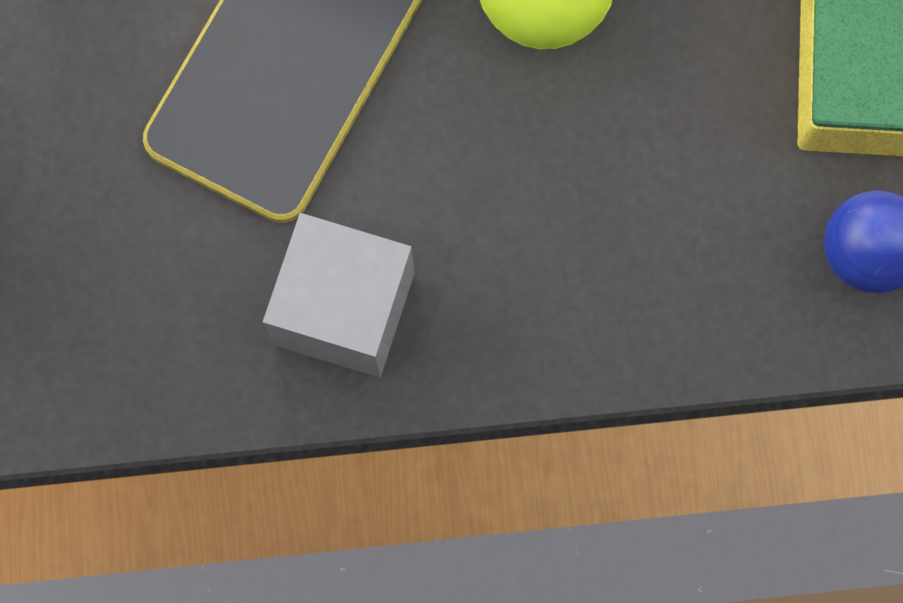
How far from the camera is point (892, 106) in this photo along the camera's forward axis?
0.76 meters

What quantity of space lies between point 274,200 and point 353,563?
397 mm

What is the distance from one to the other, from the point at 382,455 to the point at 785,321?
955 mm

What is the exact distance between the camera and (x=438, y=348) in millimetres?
781

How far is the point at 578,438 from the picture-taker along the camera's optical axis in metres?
1.71

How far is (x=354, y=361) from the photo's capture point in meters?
0.76

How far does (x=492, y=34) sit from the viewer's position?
2.664 feet

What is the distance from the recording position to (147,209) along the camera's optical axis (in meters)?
0.80

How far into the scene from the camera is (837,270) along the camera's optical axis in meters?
0.77

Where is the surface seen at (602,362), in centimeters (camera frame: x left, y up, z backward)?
(-6.4, -2.6, -78.0)

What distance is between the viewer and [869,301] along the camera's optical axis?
785 mm

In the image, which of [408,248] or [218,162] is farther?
[218,162]

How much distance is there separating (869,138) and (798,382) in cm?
10.7

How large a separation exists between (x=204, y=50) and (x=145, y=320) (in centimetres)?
12.1

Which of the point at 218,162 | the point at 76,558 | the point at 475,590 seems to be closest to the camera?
the point at 475,590

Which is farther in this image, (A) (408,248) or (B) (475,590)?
(A) (408,248)

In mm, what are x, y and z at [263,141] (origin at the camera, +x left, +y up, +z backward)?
(81, 69, -793)
